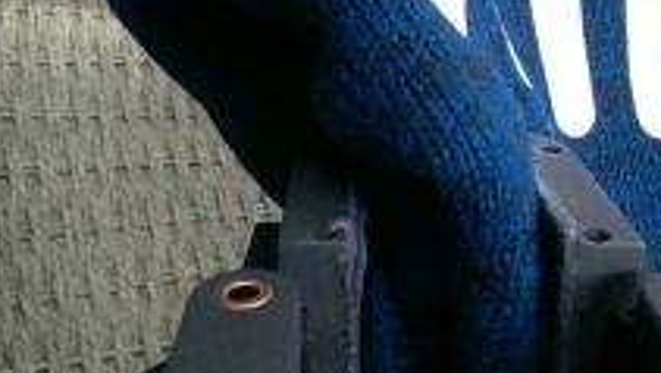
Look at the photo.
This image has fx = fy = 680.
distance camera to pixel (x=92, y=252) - 11 in
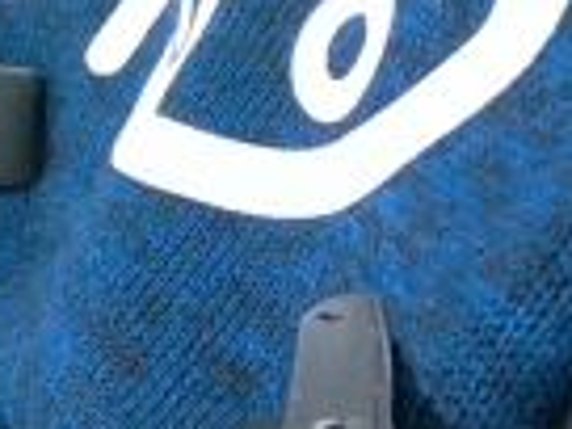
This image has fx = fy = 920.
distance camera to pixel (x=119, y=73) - 7 in
